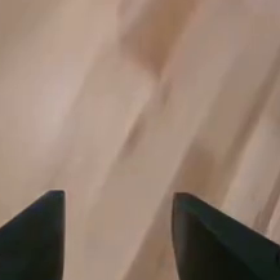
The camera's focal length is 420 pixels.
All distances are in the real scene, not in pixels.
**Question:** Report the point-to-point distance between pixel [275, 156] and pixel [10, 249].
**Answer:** roughly 293 mm

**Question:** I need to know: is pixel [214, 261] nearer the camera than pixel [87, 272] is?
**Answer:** yes

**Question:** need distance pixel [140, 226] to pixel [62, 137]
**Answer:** They're about 76 mm apart.

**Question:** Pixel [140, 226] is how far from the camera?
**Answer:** It's roughly 270 mm from the lens.

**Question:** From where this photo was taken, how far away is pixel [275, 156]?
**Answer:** Looks like 335 mm.

